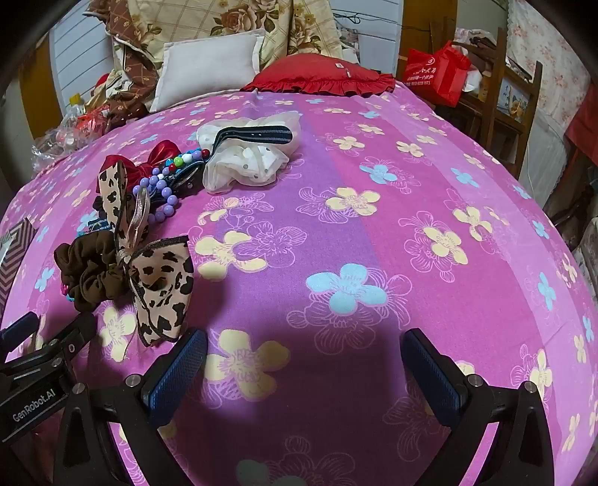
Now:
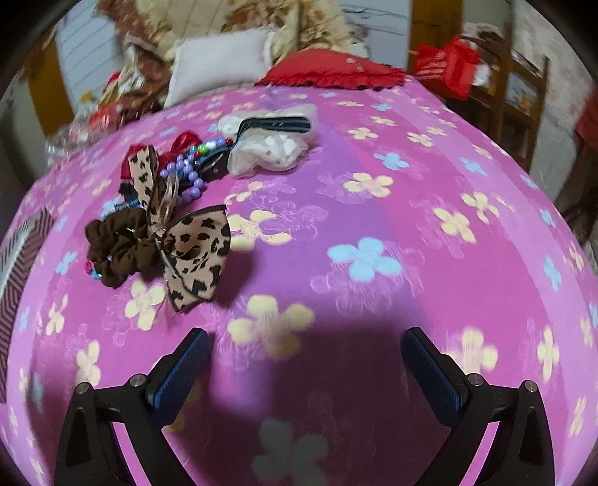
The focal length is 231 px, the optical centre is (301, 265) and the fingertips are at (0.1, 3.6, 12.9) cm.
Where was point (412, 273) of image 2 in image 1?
[398, 303]
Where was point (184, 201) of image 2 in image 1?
[156, 220]
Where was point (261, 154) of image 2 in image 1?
[237, 168]
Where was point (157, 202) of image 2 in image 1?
[125, 224]
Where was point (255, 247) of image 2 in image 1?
[228, 274]
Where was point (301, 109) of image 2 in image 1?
[283, 117]
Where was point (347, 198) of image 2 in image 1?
[329, 217]
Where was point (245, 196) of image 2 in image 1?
[219, 215]
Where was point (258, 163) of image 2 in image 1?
[234, 178]
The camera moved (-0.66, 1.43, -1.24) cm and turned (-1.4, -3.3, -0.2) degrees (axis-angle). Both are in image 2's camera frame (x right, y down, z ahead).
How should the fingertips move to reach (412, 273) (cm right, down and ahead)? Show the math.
In image 1: (398, 303)
Lens distortion: small
Corrected for the turn = (398, 303) rotated by (1.4, 3.3, 0.2) degrees = (414, 299)
Parallax in y = 299 - 273 = 26 px
Pixels from centre = 299 - 265 = 34 px
Depth = (focal length × move down - pixels from centre × move ahead) / parallax = (231 × 1.43 - 34 × (-1.24)) / 26 = (330.33 - (-42.16)) / 26 = 372.49 / 26 = 14.3 cm
Right of the camera ≈ 7.5 cm
Down from the camera ≈ 0.6 cm
Offset = (right, down, depth) - fingertips = (7.5, 0.6, 14.3) - (0.1, 3.6, 12.9) = (7.4, -3.0, 1.4) cm
Between the fingers? no
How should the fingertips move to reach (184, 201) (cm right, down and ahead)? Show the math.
In image 1: (156, 220)
Lens distortion: too large to triangulate
Estimated depth ≈ 18.5 cm
Right of the camera ≈ -10.7 cm
Down from the camera ≈ -5.8 cm
Offset = (right, down, depth) - fingertips = (-10.7, -5.8, 18.5) - (0.1, 3.6, 12.9) = (-10.8, -9.4, 5.6) cm
Between the fingers? no
